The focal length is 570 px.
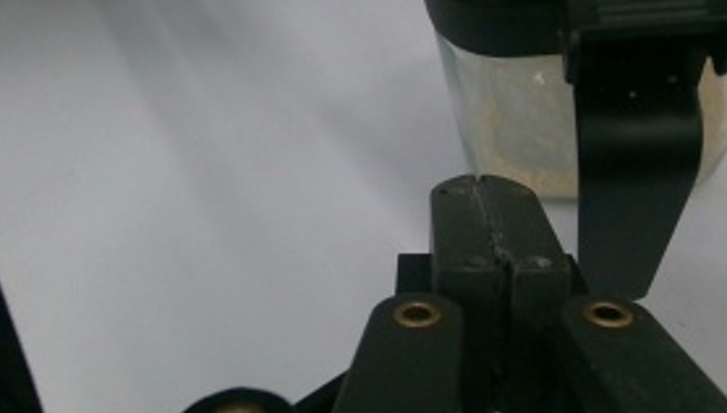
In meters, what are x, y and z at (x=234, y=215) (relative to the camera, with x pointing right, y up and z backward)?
(-0.040, -0.003, -0.188)

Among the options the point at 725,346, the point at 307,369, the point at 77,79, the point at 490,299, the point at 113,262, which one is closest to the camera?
the point at 490,299

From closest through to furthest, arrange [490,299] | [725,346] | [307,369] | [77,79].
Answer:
[490,299] < [725,346] < [307,369] < [77,79]

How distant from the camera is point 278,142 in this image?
195 millimetres

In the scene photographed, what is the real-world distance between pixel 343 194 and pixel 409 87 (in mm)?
43

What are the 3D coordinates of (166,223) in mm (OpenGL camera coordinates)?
(-63, -5, -194)

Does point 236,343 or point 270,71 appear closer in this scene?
point 236,343

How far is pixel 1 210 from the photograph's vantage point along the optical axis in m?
0.218

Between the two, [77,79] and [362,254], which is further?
[77,79]

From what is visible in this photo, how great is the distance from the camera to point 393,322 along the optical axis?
2.65 inches

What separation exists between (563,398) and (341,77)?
0.152m

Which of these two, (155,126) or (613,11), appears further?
(155,126)

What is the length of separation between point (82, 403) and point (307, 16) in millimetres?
147

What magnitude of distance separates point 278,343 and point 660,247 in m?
0.106

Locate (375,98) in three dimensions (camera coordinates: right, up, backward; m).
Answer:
(0.004, 0.036, -0.191)

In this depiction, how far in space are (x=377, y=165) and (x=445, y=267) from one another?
0.108 metres

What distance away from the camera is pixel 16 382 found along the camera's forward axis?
200mm

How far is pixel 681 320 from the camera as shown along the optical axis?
0.440 feet

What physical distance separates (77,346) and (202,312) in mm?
41

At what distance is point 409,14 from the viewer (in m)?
0.203

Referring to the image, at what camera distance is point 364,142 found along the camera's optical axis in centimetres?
18.5

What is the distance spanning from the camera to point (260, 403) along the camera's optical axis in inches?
2.31

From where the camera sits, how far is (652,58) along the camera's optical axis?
3.10 inches
